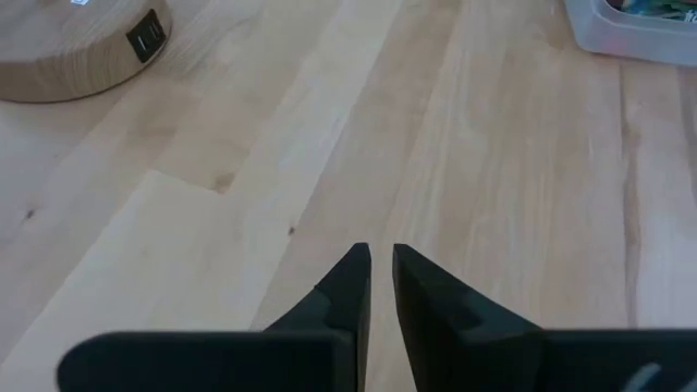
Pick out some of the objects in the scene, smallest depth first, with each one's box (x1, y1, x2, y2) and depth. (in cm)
1. round wooden base: [0, 0, 172, 102]; 19.5 cm
2. clear plastic container: [565, 0, 697, 66]; 26.6 cm

